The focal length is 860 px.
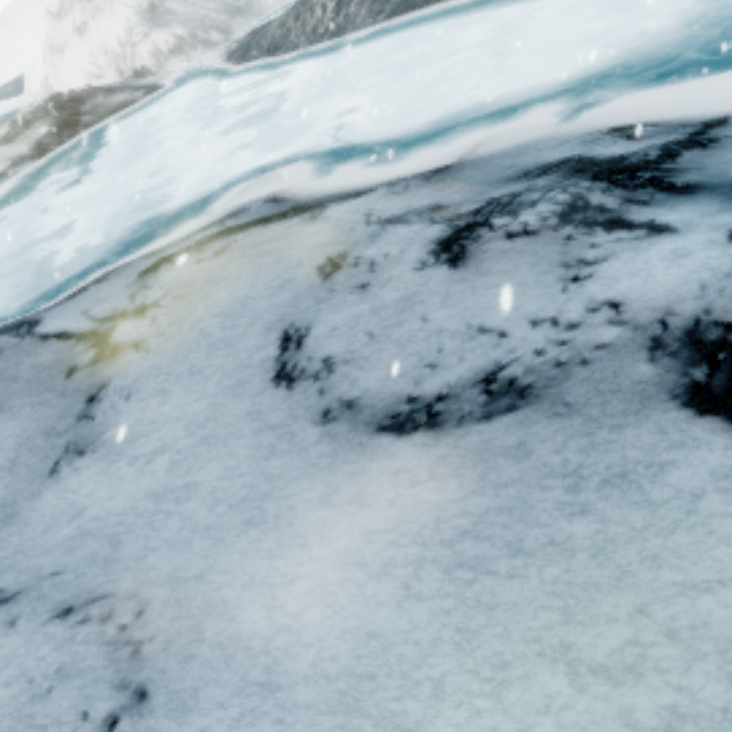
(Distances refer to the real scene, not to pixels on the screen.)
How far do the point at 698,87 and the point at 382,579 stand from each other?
5327mm

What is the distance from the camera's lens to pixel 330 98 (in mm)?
12480

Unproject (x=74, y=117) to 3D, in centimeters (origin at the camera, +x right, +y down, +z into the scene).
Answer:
(-609, -514, 1746)

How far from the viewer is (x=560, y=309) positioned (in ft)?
13.2

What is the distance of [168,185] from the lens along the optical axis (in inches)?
463

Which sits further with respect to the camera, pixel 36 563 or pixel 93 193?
pixel 93 193

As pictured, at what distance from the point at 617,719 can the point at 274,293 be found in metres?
3.74

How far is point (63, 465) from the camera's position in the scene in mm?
4848

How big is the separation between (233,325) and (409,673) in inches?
124

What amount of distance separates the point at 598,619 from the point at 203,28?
2029 centimetres

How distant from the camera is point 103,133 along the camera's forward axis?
1671 cm

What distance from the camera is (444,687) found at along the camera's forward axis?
8.86 ft

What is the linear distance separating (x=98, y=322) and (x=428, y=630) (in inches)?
176

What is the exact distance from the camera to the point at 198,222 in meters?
8.67

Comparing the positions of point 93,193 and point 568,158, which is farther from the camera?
point 93,193

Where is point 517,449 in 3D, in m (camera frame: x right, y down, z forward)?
(0.57, 0.33, 3.48)

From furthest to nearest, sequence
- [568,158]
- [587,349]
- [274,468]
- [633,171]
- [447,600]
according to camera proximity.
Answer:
[568,158]
[633,171]
[274,468]
[587,349]
[447,600]

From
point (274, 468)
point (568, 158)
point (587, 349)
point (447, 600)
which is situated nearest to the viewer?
point (447, 600)

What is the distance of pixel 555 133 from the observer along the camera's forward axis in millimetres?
7013

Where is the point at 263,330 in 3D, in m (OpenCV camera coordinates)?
(-0.65, -0.21, 5.24)

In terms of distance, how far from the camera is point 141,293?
658 centimetres

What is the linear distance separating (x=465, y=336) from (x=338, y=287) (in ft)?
4.18
